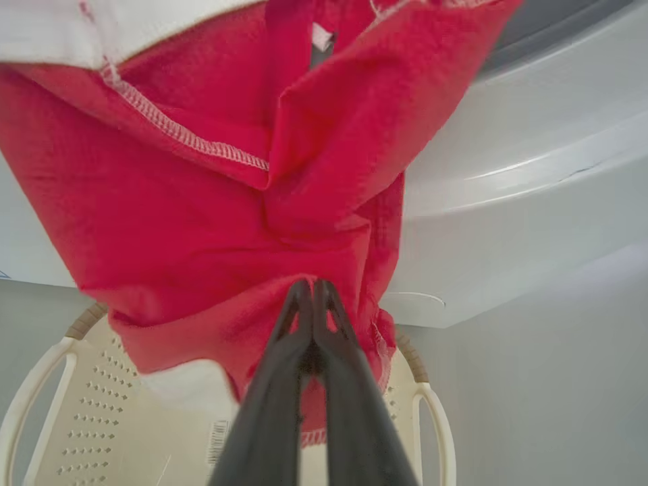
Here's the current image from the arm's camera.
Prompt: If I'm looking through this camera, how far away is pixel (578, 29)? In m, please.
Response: 0.148

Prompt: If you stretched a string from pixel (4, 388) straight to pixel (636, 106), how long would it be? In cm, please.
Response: 55.6

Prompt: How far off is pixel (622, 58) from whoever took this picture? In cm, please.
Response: 15.4

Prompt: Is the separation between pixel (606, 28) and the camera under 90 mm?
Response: Nope

